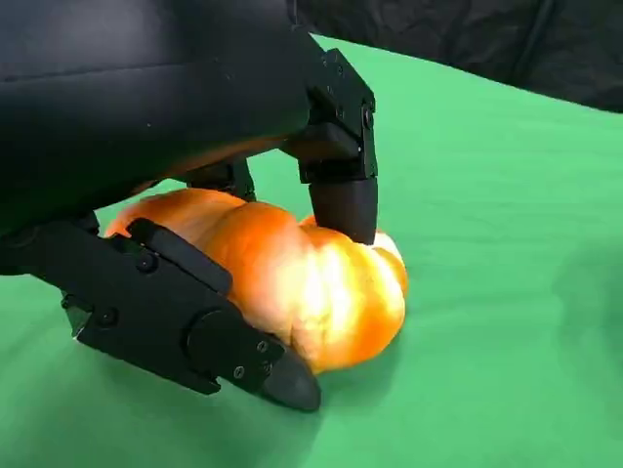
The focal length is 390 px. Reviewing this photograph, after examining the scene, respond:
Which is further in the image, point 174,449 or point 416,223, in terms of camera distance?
point 416,223

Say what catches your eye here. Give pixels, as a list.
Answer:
- bread (311, 288)

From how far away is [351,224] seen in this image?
0.451ft

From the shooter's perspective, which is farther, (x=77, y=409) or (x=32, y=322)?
(x=32, y=322)

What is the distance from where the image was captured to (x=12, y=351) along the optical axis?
0.137 m

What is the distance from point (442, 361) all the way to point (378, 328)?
0.043 m

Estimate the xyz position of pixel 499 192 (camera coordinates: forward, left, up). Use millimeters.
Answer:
(247, -122, 27)

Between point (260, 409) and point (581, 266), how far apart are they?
0.584ft

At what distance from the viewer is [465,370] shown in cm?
14.5

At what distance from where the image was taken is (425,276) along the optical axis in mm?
183

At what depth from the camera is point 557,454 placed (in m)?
0.123

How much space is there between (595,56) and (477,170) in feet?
2.153

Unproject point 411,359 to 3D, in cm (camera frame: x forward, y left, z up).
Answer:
(14.7, -3.9, -4.8)

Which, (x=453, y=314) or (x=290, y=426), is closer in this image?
(x=290, y=426)

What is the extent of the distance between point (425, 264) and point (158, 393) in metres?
0.129

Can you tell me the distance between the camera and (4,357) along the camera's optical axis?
13.5 cm

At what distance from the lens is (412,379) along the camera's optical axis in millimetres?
140

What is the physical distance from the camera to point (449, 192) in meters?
0.242
